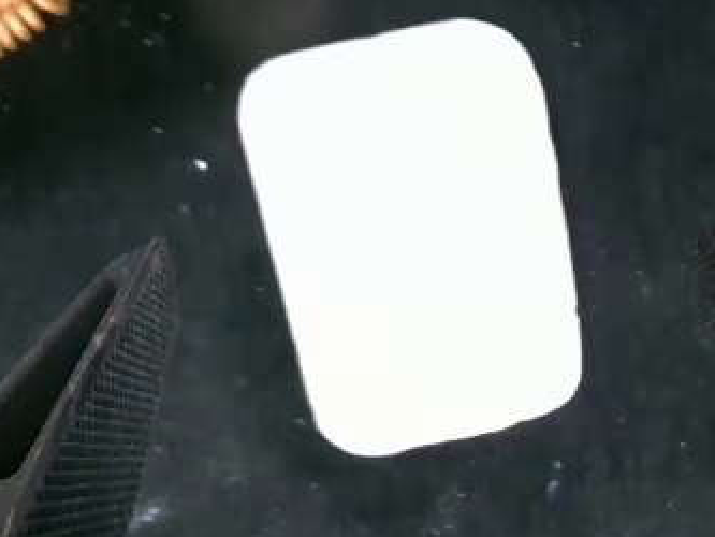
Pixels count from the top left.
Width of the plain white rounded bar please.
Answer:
60 millimeters
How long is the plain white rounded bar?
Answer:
86 millimeters
